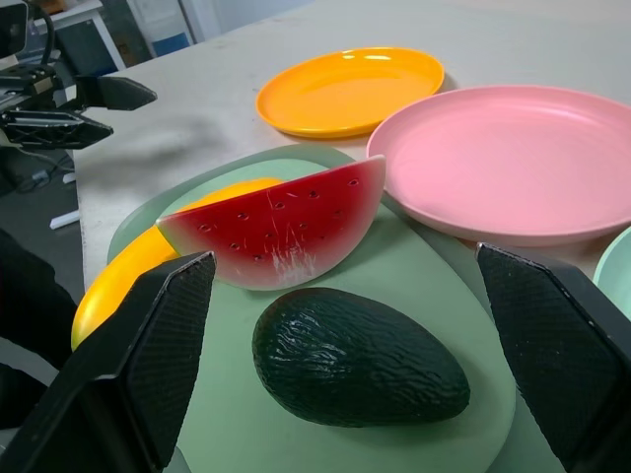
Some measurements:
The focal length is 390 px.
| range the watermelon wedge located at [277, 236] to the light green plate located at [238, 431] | 9.8 centimeters |
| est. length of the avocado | 8.5 centimeters |
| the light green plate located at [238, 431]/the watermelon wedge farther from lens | the watermelon wedge |
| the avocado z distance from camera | 14.5 centimeters |
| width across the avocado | 5.1 centimeters |
